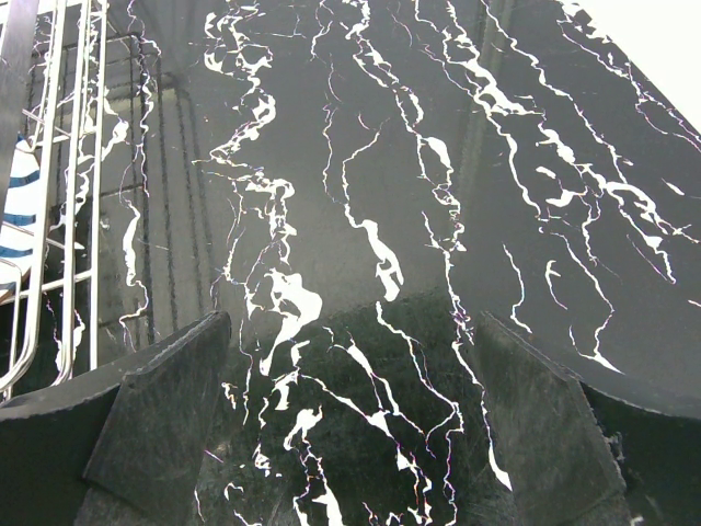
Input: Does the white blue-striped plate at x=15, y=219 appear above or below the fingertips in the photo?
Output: above
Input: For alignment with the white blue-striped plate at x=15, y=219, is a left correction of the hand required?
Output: yes
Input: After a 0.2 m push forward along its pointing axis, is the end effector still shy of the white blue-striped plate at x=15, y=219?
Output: no
